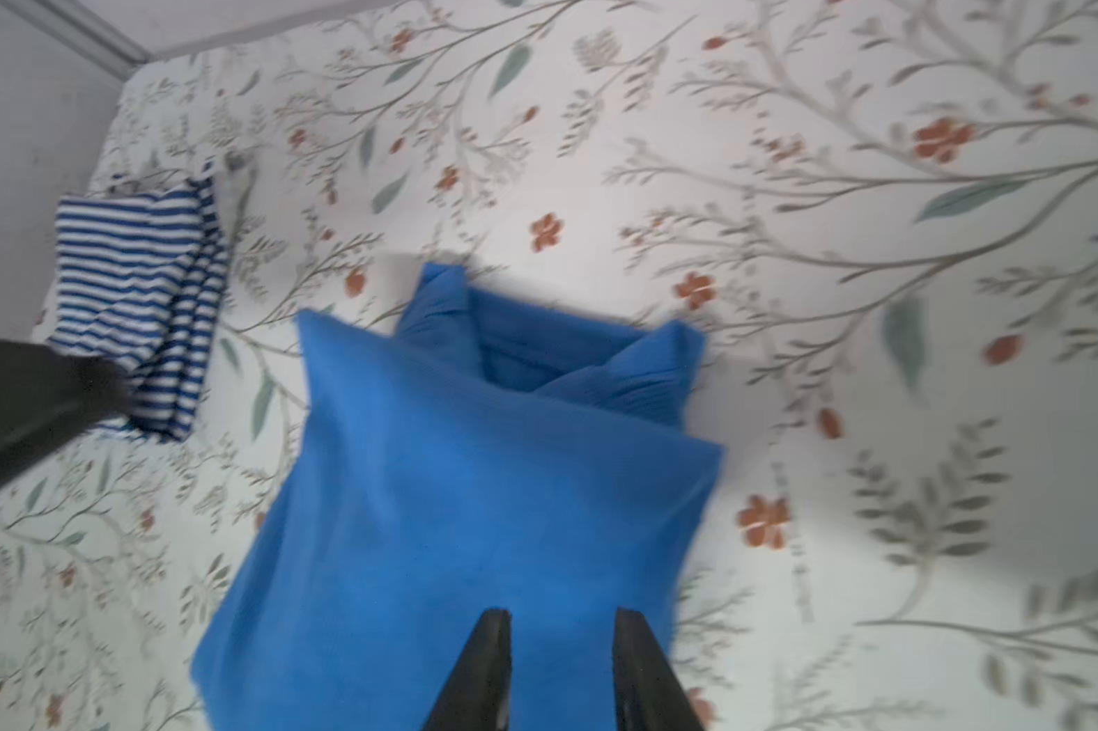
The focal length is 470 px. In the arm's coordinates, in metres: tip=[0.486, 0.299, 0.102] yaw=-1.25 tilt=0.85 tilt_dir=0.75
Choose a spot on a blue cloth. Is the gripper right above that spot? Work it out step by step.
Blue cloth: at (499, 473)
Where the gripper would land: (621, 604)
Error right in the image ≈ -0.032 m
Error up in the image ≈ 0.034 m
Image right, in the arm's axes = (cos(yaw), sin(yaw)) = (cos(-1.25), sin(-1.25)) = (0.315, -0.949)
Image up, in the arm's axes = (-sin(yaw), cos(yaw)) = (0.949, 0.315)
Move = error right · image right + error up · image up = -0.032 · (0.315, -0.949) + 0.034 · (0.949, 0.315) = (0.022, 0.041) m
Target = tip + move = (0.486, 0.299) + (0.022, 0.041) = (0.508, 0.340) m
Distance to move = √(0.022² + 0.041²) = 0.047 m
Lined up (within 0.02 m)? 0.047 ≥ 0.02, so no
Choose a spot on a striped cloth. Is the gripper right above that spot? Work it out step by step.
Striped cloth: at (142, 250)
Where the gripper would land: (621, 604)
Error right in the image ≈ -0.338 m
Error up in the image ≈ 0.189 m
Image right, in the arm's axes = (cos(yaw), sin(yaw)) = (cos(-1.25), sin(-1.25)) = (0.315, -0.949)
Image up, in the arm's axes = (-sin(yaw), cos(yaw)) = (0.949, 0.315)
Move = error right · image right + error up · image up = -0.338 · (0.315, -0.949) + 0.189 · (0.949, 0.315) = (0.073, 0.380) m
Target = tip + move = (0.486, 0.299) + (0.073, 0.380) = (0.559, 0.679) m
Distance to move = √(0.073² + 0.380²) = 0.387 m
Lined up (within 0.02 m)? 0.387 ≥ 0.02, so no
